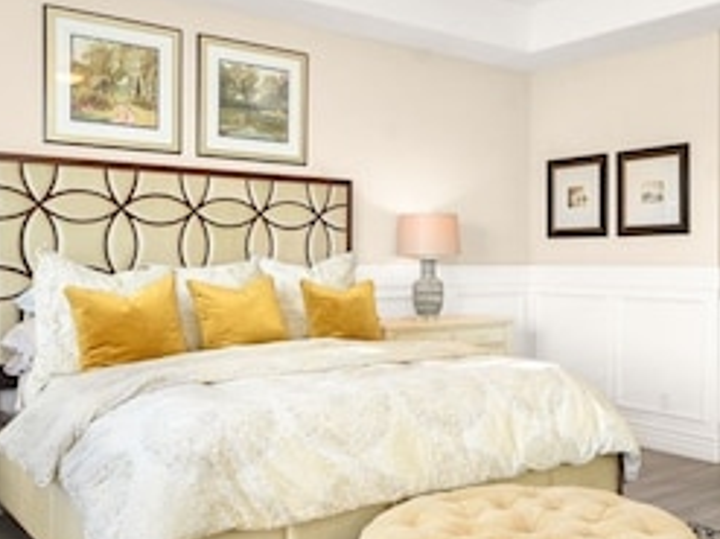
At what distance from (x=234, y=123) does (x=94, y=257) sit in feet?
3.61

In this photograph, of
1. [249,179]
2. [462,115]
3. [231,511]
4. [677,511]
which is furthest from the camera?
[462,115]

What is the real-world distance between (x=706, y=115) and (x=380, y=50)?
2.12 metres

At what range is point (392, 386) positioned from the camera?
298cm

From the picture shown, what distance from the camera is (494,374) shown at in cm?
324

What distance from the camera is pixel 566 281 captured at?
599 centimetres

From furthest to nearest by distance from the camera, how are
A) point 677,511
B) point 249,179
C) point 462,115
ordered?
1. point 462,115
2. point 249,179
3. point 677,511

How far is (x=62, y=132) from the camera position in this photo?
15.0 ft

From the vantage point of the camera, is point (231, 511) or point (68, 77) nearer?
point (231, 511)

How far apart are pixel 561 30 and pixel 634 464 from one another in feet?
10.4

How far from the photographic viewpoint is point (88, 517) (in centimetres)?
259

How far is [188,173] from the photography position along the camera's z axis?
191 inches

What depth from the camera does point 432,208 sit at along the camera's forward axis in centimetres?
584

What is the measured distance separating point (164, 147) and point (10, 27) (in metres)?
0.90

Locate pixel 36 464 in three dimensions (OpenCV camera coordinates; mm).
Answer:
(-1050, 652, 3084)

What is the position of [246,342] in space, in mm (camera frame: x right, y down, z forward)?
(-483, 329, 4015)

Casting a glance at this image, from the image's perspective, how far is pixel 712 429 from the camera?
502 centimetres

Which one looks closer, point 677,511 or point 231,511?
point 231,511

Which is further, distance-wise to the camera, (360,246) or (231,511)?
(360,246)

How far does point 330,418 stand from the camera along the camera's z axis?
275 centimetres

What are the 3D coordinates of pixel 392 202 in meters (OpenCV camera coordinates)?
(0.24, -0.44, 5.67)

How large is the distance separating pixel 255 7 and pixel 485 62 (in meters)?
1.81

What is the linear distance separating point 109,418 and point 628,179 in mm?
3887
